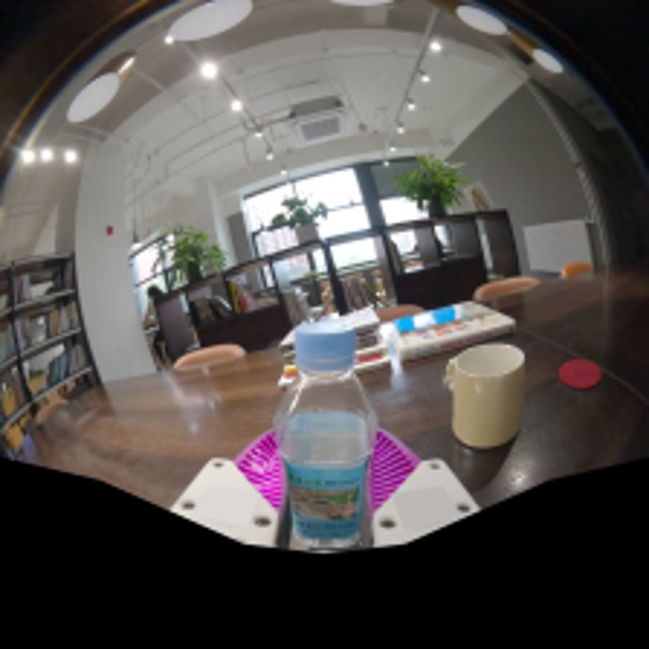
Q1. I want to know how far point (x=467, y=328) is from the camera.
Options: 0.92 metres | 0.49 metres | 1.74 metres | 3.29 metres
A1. 0.49 metres

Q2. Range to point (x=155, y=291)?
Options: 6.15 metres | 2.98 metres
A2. 2.98 metres

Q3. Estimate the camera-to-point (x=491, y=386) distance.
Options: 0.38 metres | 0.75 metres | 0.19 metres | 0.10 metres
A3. 0.19 metres

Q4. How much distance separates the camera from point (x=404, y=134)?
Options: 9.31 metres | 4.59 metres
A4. 4.59 metres

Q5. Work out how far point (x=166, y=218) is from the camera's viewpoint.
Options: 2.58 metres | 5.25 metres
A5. 5.25 metres

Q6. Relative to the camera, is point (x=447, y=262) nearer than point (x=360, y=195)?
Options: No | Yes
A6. Yes

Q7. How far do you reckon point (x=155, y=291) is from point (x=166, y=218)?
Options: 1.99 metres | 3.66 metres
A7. 3.66 metres

